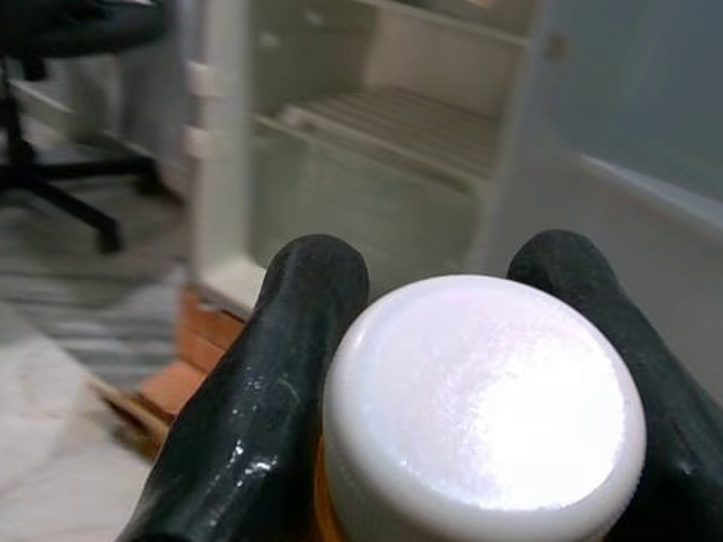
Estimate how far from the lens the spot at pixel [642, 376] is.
6.4 cm.
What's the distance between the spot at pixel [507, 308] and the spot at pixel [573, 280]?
2.2 cm.
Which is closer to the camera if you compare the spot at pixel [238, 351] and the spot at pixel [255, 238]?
The spot at pixel [238, 351].
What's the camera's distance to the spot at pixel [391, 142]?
70.7 cm.
